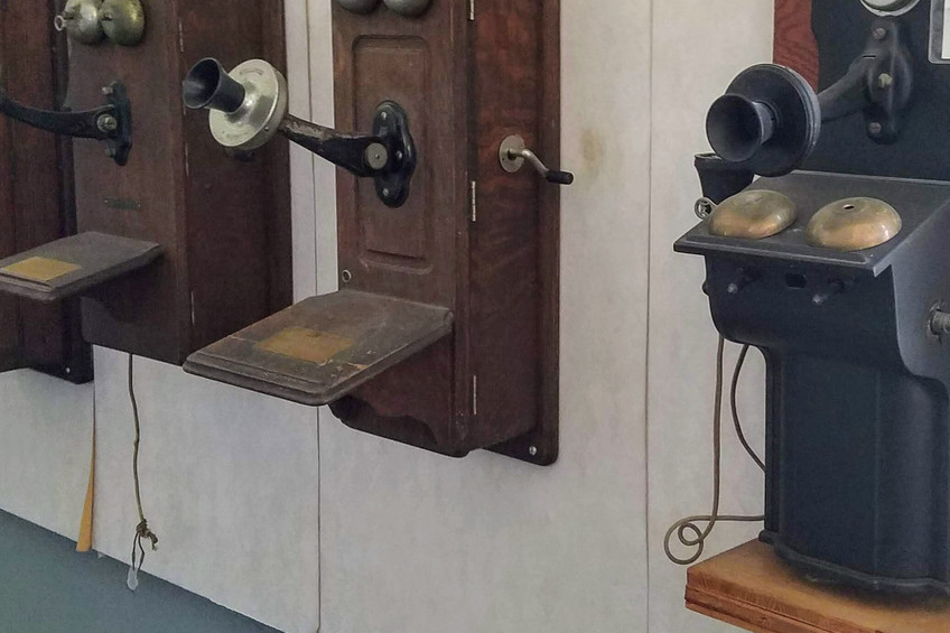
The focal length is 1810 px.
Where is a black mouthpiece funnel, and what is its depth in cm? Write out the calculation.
Pixel: (765, 121)
Edges: (715, 151), (813, 91)
Size in pixels = √((813 − 715)² + (151 − 91)²) = 115 px
True size ≈ 9.8 cm
Depth = focal length × true size ÷ size in pixels = 1810 × 9.8 ÷ 115 = 154.2 cm
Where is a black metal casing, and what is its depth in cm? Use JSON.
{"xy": [874, 306], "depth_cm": 158.6}
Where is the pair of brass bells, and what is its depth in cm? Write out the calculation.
Pixel: (821, 226)
Edges: (710, 214), (902, 226)
Size in pixels = √((902 − 710)² + (226 − 214)²) = 192 px
True size ≈ 16.9 cm
Depth = focal length × true size ÷ size in pixels = 1810 × 16.9 ÷ 192 = 159.3 cm
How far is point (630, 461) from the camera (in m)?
2.05
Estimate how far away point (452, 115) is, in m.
1.90
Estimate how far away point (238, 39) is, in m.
2.25
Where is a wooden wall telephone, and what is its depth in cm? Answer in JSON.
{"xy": [426, 177], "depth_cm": 193.7}
